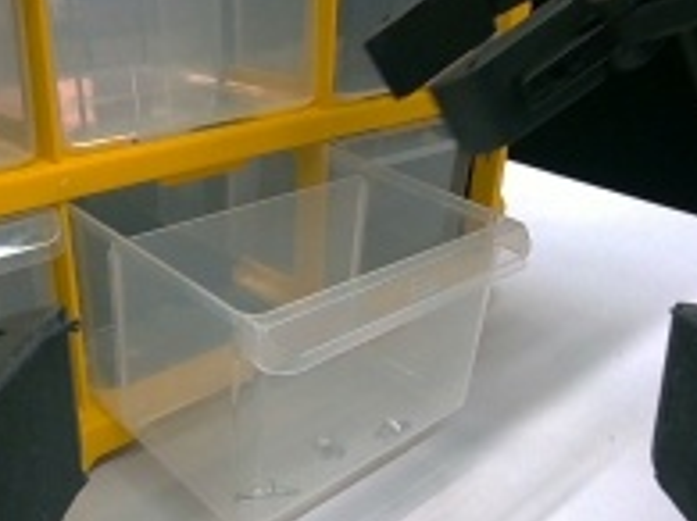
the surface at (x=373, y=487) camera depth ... 29.5 centimetres
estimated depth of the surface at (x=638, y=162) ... 104.3 centimetres
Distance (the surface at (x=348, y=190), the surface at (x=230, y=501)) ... 13.2 centimetres
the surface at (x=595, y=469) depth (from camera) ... 31.5 centimetres
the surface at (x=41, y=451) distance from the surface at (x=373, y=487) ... 22.9 centimetres
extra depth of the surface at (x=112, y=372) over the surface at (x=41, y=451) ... 18.3 centimetres
